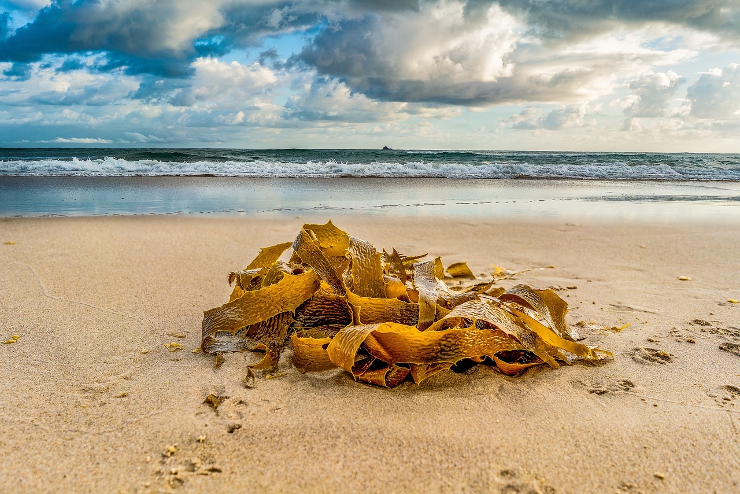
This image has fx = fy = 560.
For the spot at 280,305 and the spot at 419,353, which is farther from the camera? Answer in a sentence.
The spot at 280,305 is further.
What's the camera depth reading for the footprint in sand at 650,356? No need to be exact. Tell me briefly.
Roughly 97 cm from the viewpoint.
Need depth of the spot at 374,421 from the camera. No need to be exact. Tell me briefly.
Close to 76 cm.
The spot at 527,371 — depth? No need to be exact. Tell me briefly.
Close to 89 cm.
